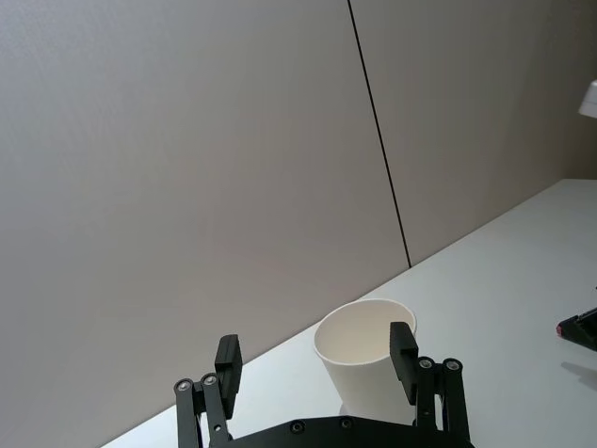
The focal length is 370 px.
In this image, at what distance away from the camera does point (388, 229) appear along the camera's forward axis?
0.580 metres

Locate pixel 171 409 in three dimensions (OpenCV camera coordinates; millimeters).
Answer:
(-154, 226, 451)

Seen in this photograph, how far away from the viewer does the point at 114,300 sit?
0.410 metres

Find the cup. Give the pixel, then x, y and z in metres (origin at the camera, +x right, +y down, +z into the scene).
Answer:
[360, 366], at (0.046, 0.107, 0.278)

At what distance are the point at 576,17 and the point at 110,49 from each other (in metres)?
0.809

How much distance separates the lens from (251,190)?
0.468 metres

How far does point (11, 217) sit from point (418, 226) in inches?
21.14

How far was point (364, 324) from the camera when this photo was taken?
0.353 m

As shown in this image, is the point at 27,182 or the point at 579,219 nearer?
the point at 27,182

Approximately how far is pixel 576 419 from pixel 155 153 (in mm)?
466

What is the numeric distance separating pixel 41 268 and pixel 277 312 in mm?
278

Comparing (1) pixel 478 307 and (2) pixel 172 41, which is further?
(1) pixel 478 307

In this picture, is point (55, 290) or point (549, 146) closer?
point (55, 290)

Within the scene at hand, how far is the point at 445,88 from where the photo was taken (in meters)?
0.585

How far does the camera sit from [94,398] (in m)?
0.414

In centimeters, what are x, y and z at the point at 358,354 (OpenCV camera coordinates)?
(5.7, 12.4, 35.4)

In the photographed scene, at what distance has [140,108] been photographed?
0.396m

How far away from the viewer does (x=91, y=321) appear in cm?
40.3
